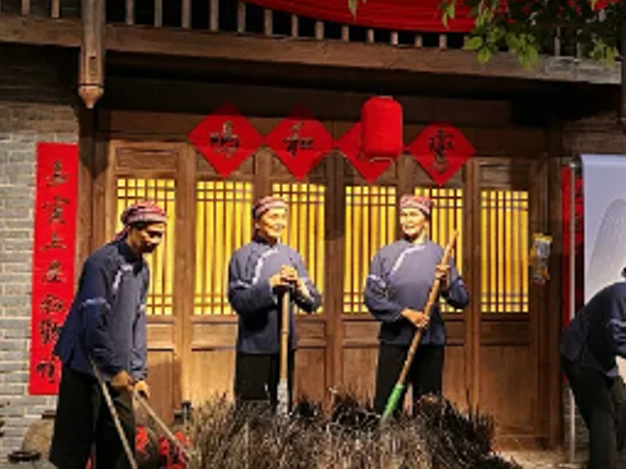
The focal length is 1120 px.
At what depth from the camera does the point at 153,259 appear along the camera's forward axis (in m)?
8.50

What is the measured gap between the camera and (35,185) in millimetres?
8046

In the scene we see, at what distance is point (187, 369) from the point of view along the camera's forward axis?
8.55 meters

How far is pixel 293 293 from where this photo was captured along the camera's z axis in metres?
7.28

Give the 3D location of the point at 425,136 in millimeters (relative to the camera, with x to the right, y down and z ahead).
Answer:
(923, -803, 9130)

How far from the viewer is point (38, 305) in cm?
801

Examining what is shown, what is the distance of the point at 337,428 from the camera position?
17.6ft

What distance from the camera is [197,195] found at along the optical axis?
866 cm

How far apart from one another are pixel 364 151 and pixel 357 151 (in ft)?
2.06

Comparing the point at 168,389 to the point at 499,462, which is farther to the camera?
the point at 168,389

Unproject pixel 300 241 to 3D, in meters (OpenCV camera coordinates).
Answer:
(-0.09, 0.06, 8.87)

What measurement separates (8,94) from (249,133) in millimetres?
1795

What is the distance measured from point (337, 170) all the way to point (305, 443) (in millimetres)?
3998

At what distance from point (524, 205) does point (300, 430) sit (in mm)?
4716

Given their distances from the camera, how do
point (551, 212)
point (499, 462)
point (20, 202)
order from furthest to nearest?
point (551, 212)
point (20, 202)
point (499, 462)

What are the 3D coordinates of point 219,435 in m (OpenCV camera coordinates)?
(-0.44, 0.95, 5.35)

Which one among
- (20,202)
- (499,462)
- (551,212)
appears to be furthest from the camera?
(551,212)

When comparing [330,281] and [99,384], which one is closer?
[99,384]

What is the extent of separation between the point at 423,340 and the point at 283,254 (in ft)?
3.61

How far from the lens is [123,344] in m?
6.20

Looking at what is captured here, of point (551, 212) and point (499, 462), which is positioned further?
point (551, 212)

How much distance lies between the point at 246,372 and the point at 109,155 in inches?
85.0

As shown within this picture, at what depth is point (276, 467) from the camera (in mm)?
5215
